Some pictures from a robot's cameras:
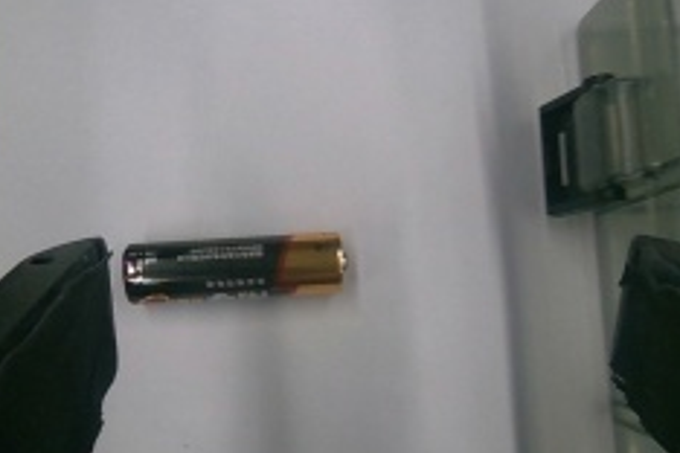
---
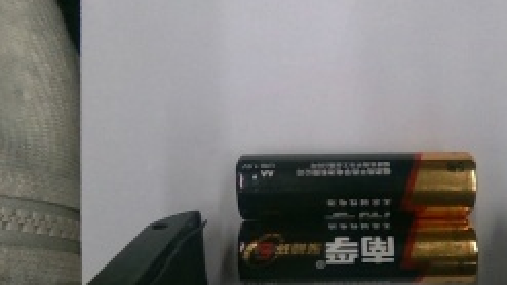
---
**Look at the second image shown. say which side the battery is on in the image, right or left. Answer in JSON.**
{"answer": "right"}

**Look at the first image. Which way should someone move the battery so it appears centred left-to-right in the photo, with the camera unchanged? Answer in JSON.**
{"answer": "right"}

